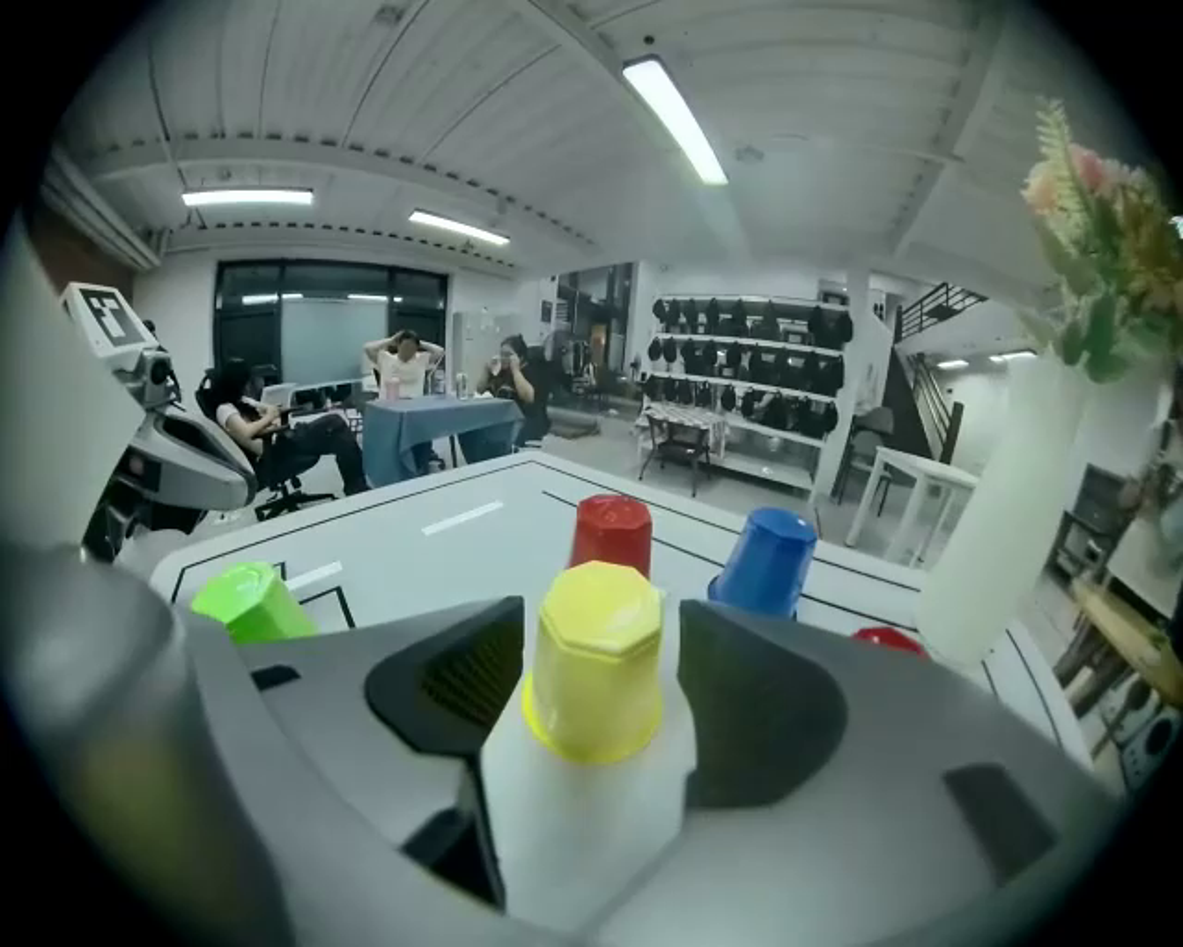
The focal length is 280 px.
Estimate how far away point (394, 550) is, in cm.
21.8
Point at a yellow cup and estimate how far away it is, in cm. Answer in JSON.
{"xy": [588, 696], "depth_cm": 8.2}
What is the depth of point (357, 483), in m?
1.614
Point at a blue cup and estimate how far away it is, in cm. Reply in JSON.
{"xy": [762, 578], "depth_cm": 16.2}
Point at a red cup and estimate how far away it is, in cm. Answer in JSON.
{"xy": [614, 528], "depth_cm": 15.6}
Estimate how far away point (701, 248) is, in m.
3.053
